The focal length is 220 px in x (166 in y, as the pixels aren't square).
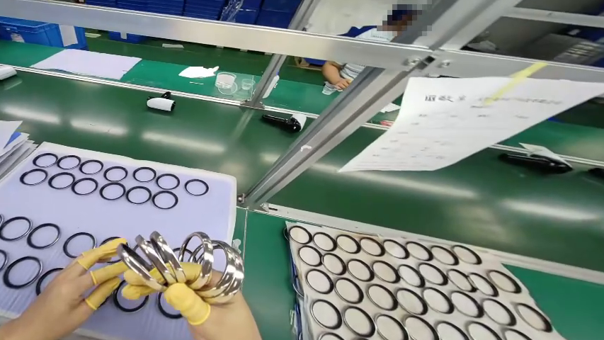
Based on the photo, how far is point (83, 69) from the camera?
2.378ft

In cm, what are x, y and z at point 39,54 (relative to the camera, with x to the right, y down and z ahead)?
(-167.9, -107.8, 84.5)

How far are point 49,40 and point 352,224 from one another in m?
2.145

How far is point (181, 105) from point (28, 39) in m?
1.408

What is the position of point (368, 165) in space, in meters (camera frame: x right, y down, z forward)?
(0.076, -0.009, 0.379)

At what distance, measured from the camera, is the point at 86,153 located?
0.390 m

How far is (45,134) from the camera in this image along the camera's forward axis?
92.1 centimetres

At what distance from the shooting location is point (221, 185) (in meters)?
0.517

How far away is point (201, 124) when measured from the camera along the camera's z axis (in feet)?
3.425

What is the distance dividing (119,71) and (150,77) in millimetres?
174

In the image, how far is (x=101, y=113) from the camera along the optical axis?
105.7cm

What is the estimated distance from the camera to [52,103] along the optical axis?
2.915ft

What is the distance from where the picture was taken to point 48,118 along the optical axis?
2.932 ft

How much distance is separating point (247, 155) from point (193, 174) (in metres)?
0.867

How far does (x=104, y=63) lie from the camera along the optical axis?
0.816 meters

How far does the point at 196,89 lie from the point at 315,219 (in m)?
0.927

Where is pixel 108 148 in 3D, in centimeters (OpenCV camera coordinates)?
(-115.7, -15.5, 111.3)
